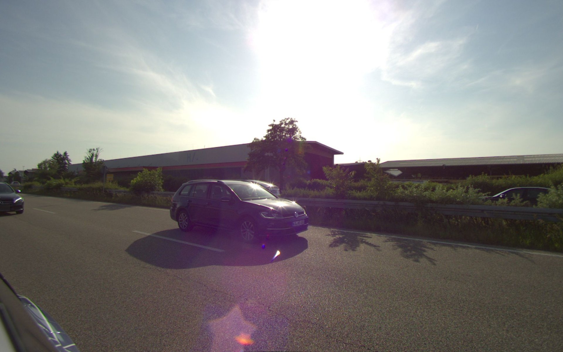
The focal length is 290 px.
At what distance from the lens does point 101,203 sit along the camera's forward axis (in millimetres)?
19703

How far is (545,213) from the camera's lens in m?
6.90

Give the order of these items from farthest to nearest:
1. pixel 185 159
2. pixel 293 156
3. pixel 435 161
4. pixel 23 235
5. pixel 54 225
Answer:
pixel 185 159, pixel 435 161, pixel 293 156, pixel 54 225, pixel 23 235

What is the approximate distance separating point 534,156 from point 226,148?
59.5 meters

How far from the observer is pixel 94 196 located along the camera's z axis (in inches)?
932

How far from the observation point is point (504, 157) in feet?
194

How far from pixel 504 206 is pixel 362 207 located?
12.3ft

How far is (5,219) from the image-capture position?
39.1ft

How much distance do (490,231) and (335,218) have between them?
14.0 ft

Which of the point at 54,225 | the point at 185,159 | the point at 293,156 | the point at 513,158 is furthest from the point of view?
the point at 185,159

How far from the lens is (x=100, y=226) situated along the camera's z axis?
9793 millimetres

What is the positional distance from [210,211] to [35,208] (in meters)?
15.2

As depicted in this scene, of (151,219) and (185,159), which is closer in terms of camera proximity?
(151,219)

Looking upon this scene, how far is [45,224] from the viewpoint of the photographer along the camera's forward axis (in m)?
10.4

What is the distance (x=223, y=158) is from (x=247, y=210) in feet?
179

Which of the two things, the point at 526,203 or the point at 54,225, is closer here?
the point at 526,203

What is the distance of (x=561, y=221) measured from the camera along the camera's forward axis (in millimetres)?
6734

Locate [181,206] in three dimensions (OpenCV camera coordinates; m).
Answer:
(-2.75, 0.86, 8.40)

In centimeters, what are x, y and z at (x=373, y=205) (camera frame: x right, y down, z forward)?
(314, 96, 955)

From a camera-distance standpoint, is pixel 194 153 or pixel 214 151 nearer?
pixel 214 151

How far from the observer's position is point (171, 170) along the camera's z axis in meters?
74.6

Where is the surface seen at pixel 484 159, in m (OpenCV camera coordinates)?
(42.12, -3.13, 59.32)

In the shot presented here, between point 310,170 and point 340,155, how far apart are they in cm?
938
